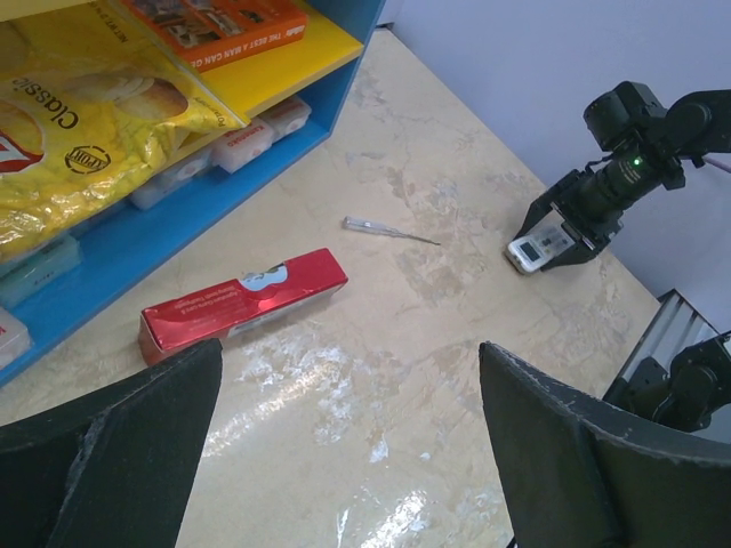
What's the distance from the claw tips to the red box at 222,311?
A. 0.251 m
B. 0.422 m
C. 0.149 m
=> A.
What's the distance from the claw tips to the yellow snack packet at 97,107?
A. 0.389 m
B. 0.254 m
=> B.
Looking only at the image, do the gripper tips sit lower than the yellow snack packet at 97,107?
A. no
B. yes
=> B.
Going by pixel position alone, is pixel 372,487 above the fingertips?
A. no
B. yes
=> A.
